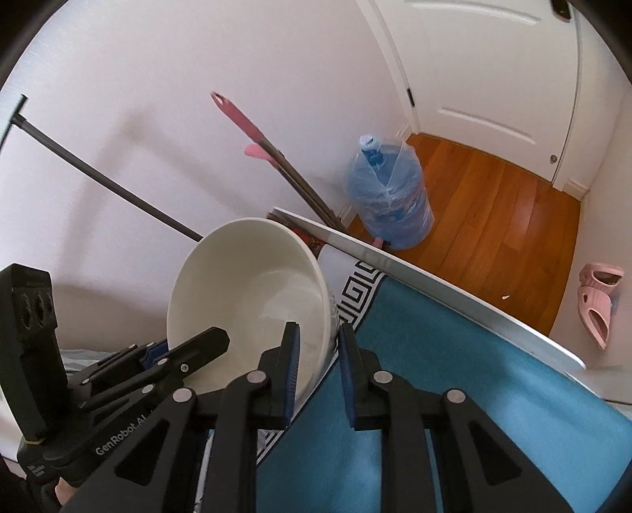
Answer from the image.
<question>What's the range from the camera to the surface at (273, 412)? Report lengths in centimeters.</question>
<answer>6 cm</answer>
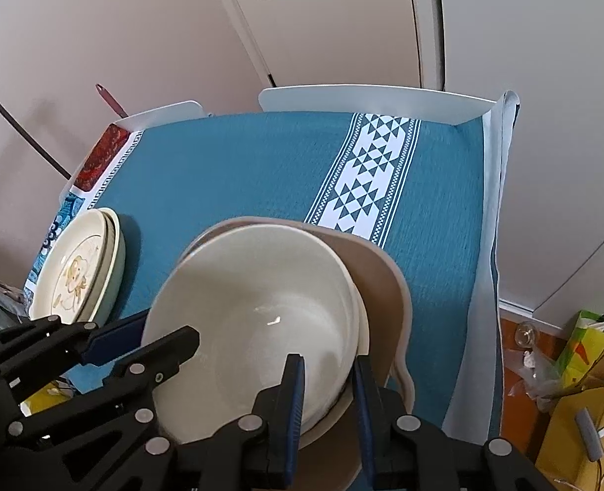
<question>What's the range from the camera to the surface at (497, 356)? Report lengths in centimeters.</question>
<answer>12 cm</answer>
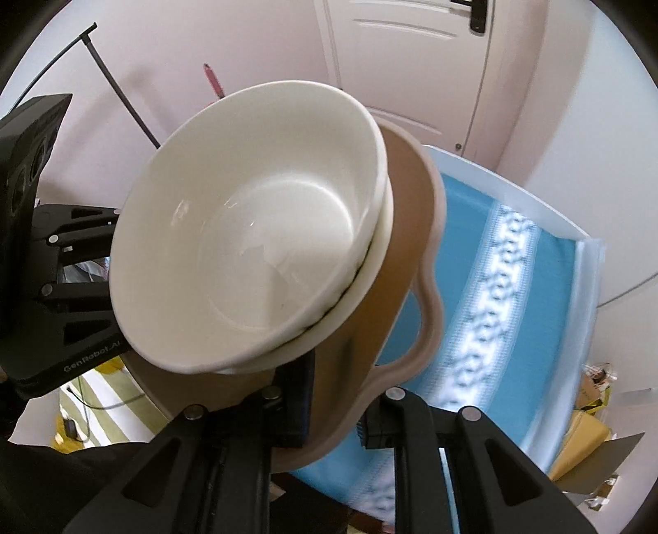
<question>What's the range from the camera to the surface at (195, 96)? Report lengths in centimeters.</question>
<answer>62 cm</answer>
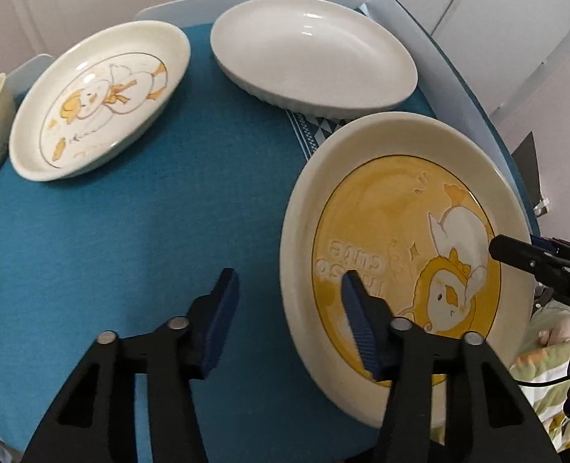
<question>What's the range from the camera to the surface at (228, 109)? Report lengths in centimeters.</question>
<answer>15 cm</answer>
